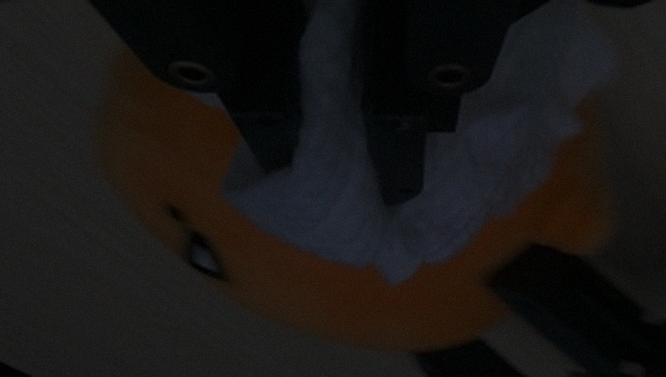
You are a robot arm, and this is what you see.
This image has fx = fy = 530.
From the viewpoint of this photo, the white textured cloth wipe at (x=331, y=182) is 3.4in away.
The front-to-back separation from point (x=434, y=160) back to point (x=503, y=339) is 8.2in.
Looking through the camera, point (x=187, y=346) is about 15.2in away.
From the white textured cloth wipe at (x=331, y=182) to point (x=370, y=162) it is 0.3in.
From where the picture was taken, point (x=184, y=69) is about 2.8in away.
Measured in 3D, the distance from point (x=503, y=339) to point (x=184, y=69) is 11.1in.
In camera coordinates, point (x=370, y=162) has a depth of 3.5in.
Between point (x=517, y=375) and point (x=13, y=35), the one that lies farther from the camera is point (x=13, y=35).
